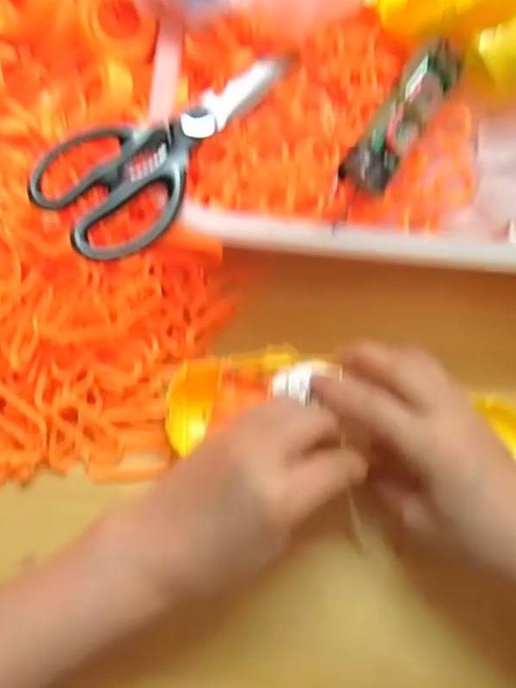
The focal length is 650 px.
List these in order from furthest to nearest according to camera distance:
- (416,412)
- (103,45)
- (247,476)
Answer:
(103,45)
(416,412)
(247,476)

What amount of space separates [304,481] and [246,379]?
9.5 cm

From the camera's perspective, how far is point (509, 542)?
1.143ft

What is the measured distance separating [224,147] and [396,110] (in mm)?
110

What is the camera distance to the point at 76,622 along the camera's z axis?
1.138 feet

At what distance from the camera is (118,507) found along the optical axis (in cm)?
36.0

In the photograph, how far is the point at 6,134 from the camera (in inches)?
15.51

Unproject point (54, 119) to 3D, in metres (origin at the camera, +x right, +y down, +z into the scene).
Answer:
(-0.143, -0.158, 0.431)

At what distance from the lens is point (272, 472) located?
33.4 cm

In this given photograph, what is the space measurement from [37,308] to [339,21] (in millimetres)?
269

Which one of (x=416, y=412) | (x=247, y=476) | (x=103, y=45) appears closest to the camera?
(x=247, y=476)

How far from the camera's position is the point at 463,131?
0.409 m

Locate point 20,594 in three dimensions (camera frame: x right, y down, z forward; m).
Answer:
(-0.124, 0.128, 0.348)

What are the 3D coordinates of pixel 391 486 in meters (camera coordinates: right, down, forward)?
(0.076, 0.080, 0.392)

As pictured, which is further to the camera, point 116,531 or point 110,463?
point 110,463

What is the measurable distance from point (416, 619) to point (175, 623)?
147 millimetres

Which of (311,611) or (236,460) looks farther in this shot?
(311,611)

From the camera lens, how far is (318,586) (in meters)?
0.409

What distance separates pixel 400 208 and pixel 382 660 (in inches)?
10.66

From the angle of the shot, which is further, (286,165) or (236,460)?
(286,165)

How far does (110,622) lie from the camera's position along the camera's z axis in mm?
352

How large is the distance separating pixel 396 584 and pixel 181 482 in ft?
0.514

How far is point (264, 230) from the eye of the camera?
40.3cm
